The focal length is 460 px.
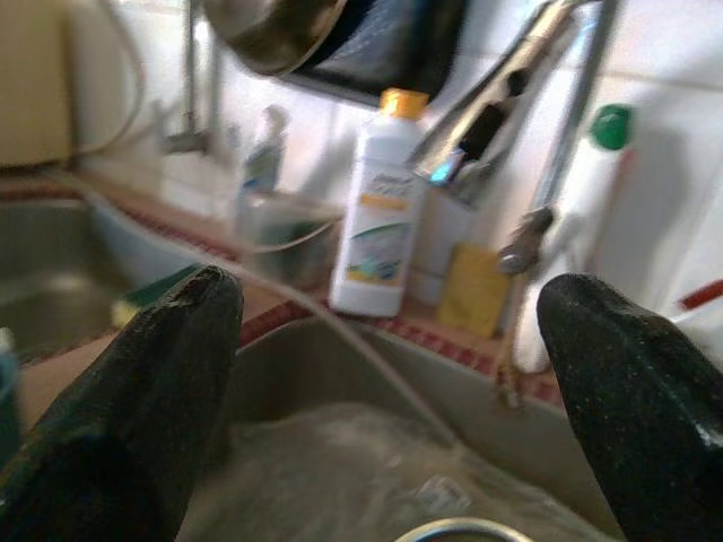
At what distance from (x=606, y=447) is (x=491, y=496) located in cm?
35.8

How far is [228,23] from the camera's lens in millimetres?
485

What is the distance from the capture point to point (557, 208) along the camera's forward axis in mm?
383

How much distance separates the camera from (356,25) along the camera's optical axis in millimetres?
437

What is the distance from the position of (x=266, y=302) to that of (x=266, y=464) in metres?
0.152

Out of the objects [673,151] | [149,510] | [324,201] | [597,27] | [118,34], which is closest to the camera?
[149,510]

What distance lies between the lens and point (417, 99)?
0.417 metres

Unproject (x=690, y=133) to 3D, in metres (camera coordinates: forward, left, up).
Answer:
(0.374, -0.272, 0.107)

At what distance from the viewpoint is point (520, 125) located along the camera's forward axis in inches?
9.41

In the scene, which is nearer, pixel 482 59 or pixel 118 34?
pixel 482 59

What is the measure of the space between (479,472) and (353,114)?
39.2 centimetres

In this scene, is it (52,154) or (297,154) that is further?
(52,154)

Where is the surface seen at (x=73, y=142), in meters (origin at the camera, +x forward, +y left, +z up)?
(0.778, 0.488, 0.206)

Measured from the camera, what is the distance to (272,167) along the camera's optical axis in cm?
53.5

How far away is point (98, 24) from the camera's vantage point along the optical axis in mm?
693

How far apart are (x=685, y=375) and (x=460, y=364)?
384 millimetres

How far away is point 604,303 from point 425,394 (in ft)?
1.276

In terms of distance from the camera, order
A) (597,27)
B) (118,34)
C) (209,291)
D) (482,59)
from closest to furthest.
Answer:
(209,291) < (597,27) < (482,59) < (118,34)

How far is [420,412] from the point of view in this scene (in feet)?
1.460

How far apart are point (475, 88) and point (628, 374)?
0.692 feet

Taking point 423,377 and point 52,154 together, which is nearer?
point 423,377

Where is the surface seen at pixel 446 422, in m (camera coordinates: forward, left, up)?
(0.445, -0.084, -0.155)

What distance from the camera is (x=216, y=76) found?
0.606m
